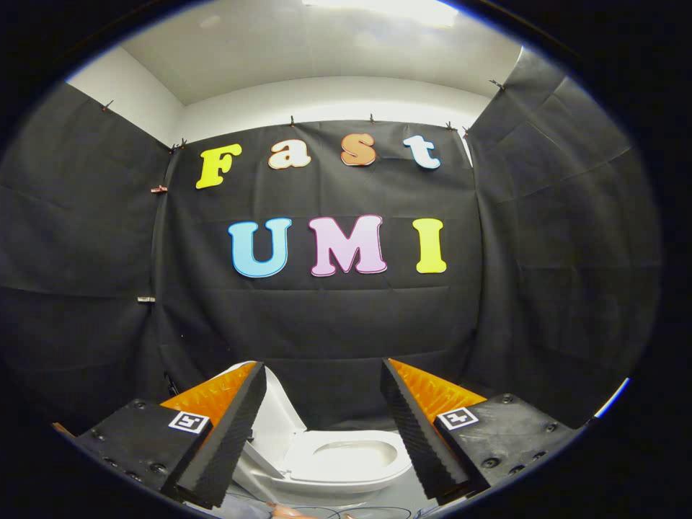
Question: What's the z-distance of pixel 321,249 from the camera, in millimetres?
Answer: 1095 mm, roughly.

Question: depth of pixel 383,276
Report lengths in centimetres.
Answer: The depth is 109 cm.

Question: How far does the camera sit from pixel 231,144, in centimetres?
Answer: Around 132 cm.

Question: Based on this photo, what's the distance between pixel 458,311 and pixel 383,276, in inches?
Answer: 18 in

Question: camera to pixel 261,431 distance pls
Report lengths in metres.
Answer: Its depth is about 0.46 m.

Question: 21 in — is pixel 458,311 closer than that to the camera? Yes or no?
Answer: No.

